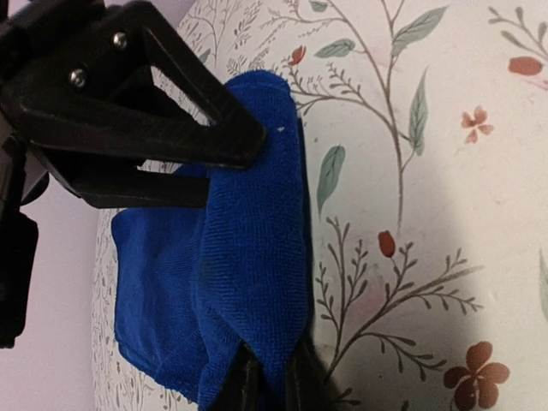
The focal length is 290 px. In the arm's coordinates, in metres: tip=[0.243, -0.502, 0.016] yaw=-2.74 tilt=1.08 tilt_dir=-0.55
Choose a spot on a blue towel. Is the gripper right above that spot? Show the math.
Blue towel: pixel (214, 277)
Where the gripper would land: (293, 345)
Gap right in the image ≈ -0.001 m
Gap up in the image ≈ 0.024 m
Image right, in the arm's axes = (cos(yaw), sin(yaw)) = (cos(-2.74), sin(-2.74)) = (-0.920, -0.391)
Image up, in the arm's axes = (-sin(yaw), cos(yaw)) = (0.391, -0.920)
Move = gap right · image right + gap up · image up = -0.001 · (-0.920, -0.391) + 0.024 · (0.391, -0.920) = (0.010, -0.022) m
Target = tip + move = (0.243, -0.502) + (0.010, -0.022) = (0.253, -0.524) m
Distance to move = √(0.010² + (-0.022)²) = 0.024 m
Lined up (within 0.02 m)? 0.024 ≥ 0.02, so no
